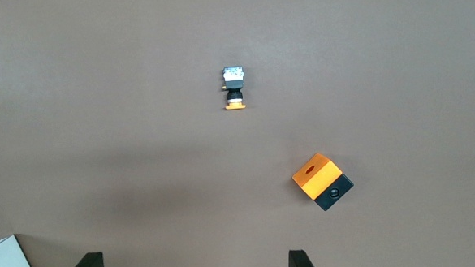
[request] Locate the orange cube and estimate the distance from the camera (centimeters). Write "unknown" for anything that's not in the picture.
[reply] (323,181), 55.3 cm
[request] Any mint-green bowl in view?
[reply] no
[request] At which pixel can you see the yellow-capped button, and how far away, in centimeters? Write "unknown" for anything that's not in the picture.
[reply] (235,89), 58.1 cm
